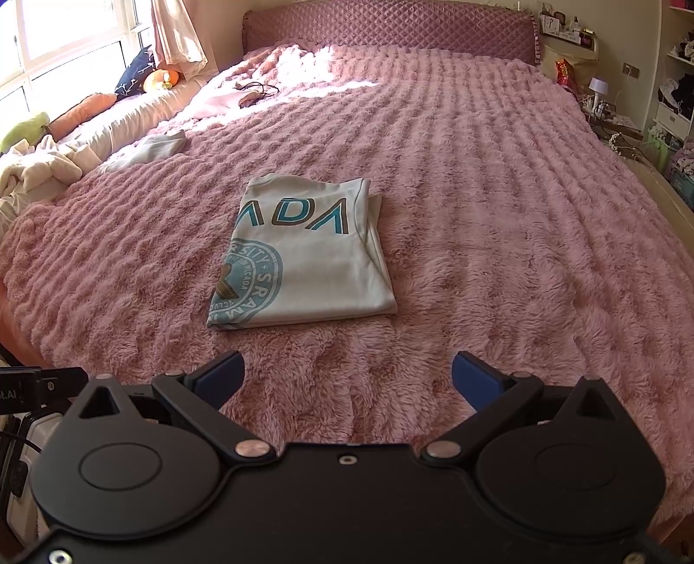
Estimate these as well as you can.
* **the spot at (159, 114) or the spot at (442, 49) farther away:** the spot at (442, 49)
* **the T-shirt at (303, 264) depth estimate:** 444 mm
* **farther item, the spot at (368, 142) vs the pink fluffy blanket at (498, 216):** the spot at (368, 142)
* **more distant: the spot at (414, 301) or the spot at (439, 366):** the spot at (414, 301)
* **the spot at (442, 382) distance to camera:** 312 mm
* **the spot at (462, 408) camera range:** 290 mm
